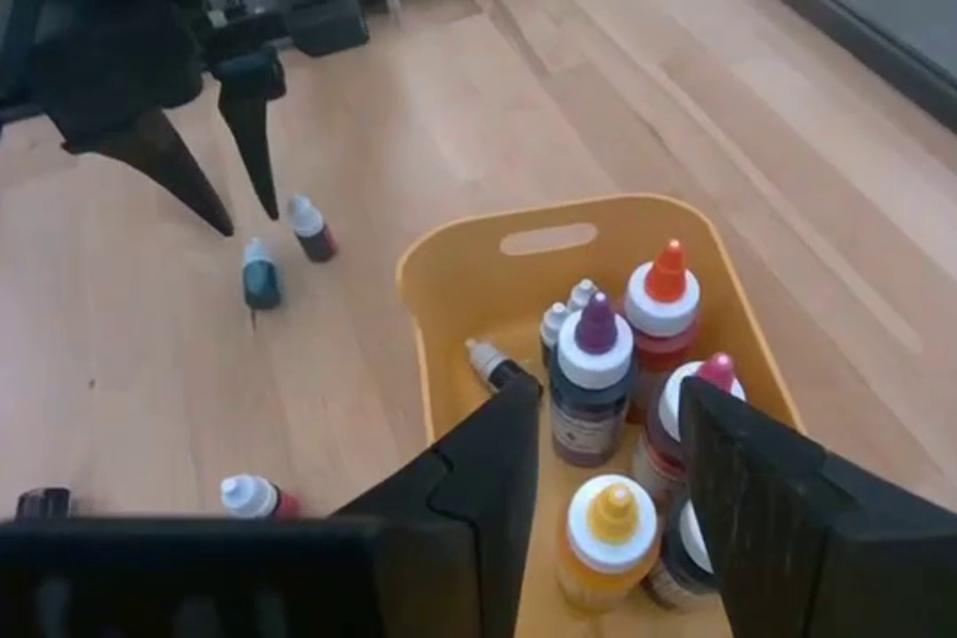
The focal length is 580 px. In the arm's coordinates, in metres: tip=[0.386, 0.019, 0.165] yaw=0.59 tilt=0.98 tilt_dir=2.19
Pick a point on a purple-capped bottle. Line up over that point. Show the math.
Purple-capped bottle: at (594, 371)
Going straight down, the gripper lands at: (600, 532)
Offset right in the picture ≈ 0.000 m
Offset up in the picture ≈ 0.054 m
Picture right, in the arm's axes = (cos(yaw), sin(yaw)) = (cos(0.59), sin(0.59)) = (0.831, 0.556)
Picture up, in the arm's axes = (-sin(yaw), cos(yaw)) = (-0.556, 0.831)
Move = offset right · picture right + offset up · picture up = 0.000 · (0.831, 0.556) + 0.054 · (-0.556, 0.831) = (-0.030, 0.045) m
Goal = tip + move = (0.386, 0.019) + (-0.030, 0.045) = (0.356, 0.064) m
Length of the move = √((-0.030)² + 0.045²) = 0.054 m
Lined up before moving (within 0.02 m)? 0.054 ≥ 0.02, so no
